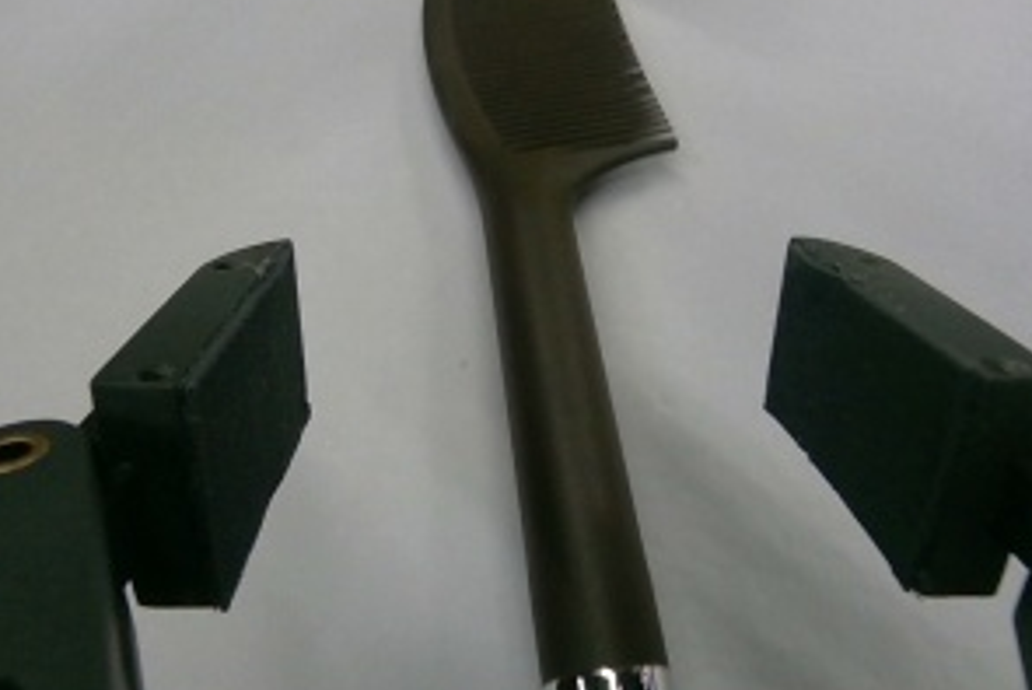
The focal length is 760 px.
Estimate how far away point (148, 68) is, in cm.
22.9
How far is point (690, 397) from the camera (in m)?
0.142
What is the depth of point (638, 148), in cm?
17.0
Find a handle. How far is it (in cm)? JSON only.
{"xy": [596, 621], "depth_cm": 11.3}
